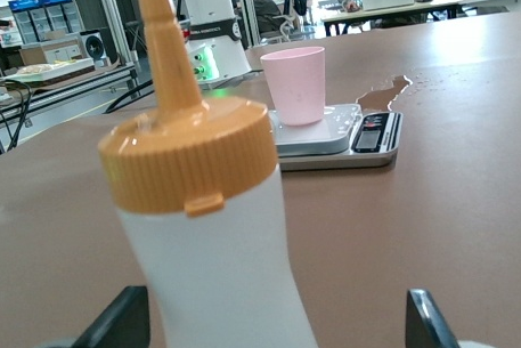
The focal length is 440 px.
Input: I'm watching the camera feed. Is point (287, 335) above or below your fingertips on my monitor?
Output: below
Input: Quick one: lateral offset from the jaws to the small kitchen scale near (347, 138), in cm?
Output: 5 centimetres right
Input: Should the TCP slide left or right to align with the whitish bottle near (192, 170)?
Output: left
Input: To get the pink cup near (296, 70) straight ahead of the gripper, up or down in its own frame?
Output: up
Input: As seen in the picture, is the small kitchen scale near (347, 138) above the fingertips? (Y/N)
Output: Y
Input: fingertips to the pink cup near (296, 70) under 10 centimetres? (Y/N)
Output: N
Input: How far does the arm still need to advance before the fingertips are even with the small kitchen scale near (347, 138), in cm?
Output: ~32 centimetres
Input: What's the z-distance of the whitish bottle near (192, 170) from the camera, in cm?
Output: ~11 centimetres
